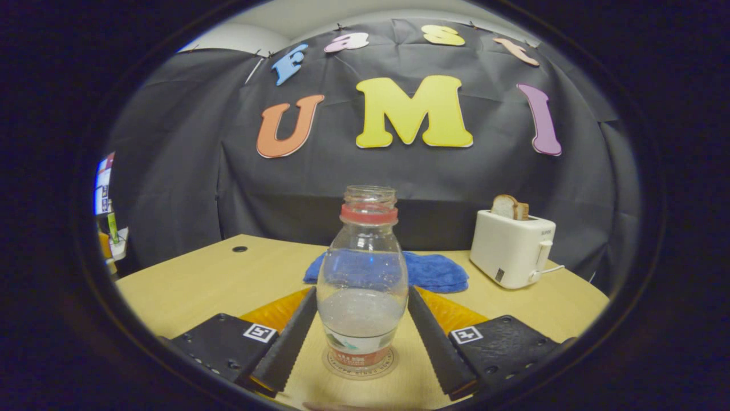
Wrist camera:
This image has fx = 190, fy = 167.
Q1. What's the depth to point (470, 315)?
A: 18 centimetres
B: 4 centimetres
C: 38 centimetres
D: 8 centimetres
A1. D

Q2. What distance is point (351, 304) from the camera at?
A: 10 centimetres
B: 6 centimetres
A2. A

Q3. How far is point (266, 164) from where the picture was taken?
A: 65 centimetres
B: 40 centimetres
C: 25 centimetres
D: 15 centimetres
A3. A

Q4. Ranking point (363, 355) and point (429, 211) by distance from the camera, which comes out farther?
A: point (363, 355)
B: point (429, 211)
A4. B

